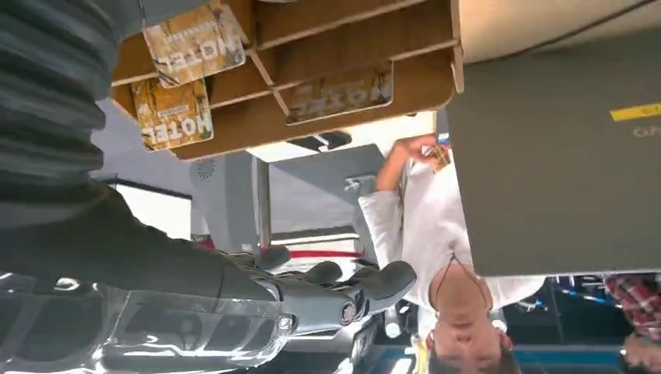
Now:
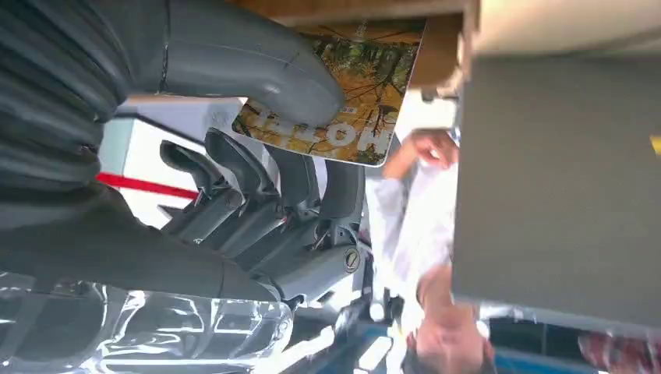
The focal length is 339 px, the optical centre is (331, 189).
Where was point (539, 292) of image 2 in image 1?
[550, 257]
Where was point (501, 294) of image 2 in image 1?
[519, 266]
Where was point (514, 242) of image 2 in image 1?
[518, 219]
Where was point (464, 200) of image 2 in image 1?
[468, 192]
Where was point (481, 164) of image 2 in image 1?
[474, 158]
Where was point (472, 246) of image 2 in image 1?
[484, 230]
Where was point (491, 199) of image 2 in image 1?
[490, 186]
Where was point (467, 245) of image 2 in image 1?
[479, 230]
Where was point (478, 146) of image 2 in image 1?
[468, 145]
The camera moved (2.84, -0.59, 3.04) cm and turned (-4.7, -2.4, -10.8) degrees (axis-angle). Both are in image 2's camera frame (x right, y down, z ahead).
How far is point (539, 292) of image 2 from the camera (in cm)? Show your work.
Same point in image 1: (550, 257)
Lens distortion: small
Without the rotation = (550, 257) rotated by (4.7, 2.4, 10.8) degrees = (552, 271)
Shift in y = 271 - 292 = -21 px
Pixels from centre = 271 - 189 = 82 px
Depth = (focal length * move down - pixels from centre * move ahead) / shift = (339 * (-0.59) - 82 * 3.04) / (-21) = (-200.01 - 249.28) / (-21) = -449.29 / (-21) = 21.4 cm
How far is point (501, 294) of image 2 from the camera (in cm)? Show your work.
Same point in image 1: (519, 266)
Lens distortion: small
Without the rotation = (519, 266) rotated by (4.7, 2.4, 10.8) degrees = (519, 274)
Shift in y = 274 - 294 = -20 px
Pixels from centre = 274 - 189 = 85 px
Depth = (focal length * move down - pixels from centre * move ahead) / shift = (339 * (-0.59) - 85 * 3.04) / (-20) = (-200.01 - 258.4) / (-20) = -458.41 / (-20) = 22.9 cm
